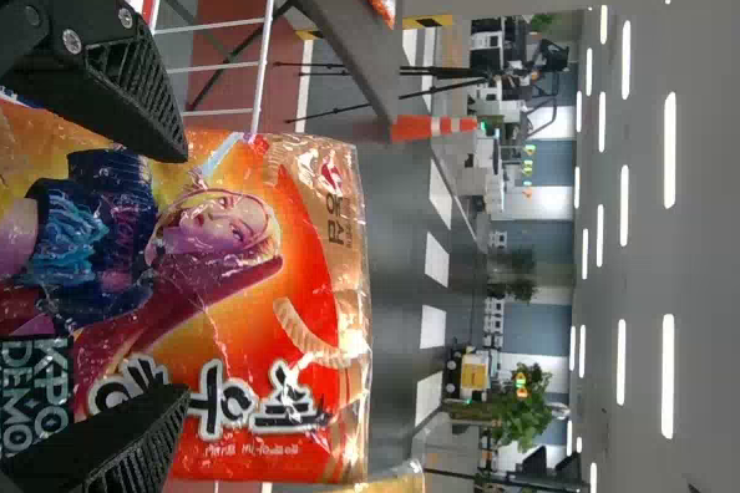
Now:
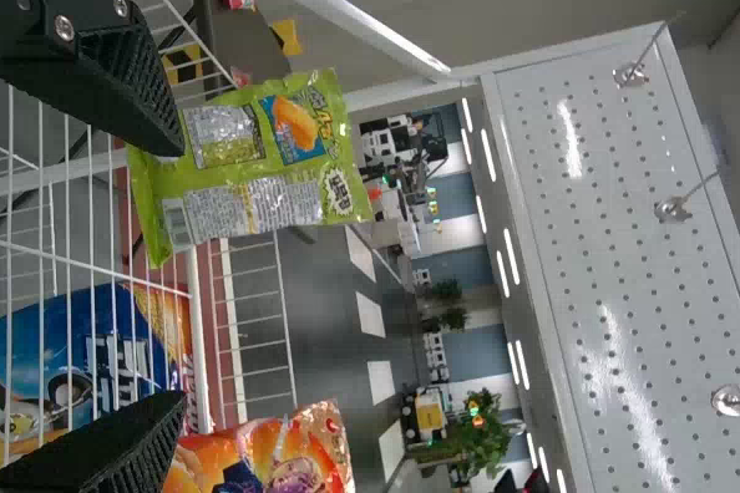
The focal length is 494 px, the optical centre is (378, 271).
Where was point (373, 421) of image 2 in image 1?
[415, 364]
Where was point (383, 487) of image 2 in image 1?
[410, 429]
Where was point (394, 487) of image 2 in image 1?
[421, 433]
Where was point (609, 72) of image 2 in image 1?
out of view
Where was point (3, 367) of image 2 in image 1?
out of view
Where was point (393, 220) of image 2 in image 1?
[482, 170]
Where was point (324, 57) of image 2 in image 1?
out of view
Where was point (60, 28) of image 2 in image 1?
on the gripper
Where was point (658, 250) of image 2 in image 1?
out of view
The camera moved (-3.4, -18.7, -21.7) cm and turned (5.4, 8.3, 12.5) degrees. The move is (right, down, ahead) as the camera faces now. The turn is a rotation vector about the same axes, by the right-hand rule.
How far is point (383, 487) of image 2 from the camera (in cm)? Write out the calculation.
In image 1: (410, 429)
Lens distortion: small
Corrected for the turn = (410, 429) rotated by (-5.4, -8.3, -12.5) degrees = (378, 478)
Shift in y = 478 - 487 = -9 px, too small to triangulate
Depth by eye: about 525.7 cm
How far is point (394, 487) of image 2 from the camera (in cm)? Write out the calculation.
In image 1: (421, 433)
Lens distortion: small
Corrected for the turn = (421, 433) rotated by (-5.4, -8.3, -12.5) degrees = (390, 479)
Shift in y = 479 - 487 = -8 px, too small to triangulate
Depth by eye: about 561.6 cm
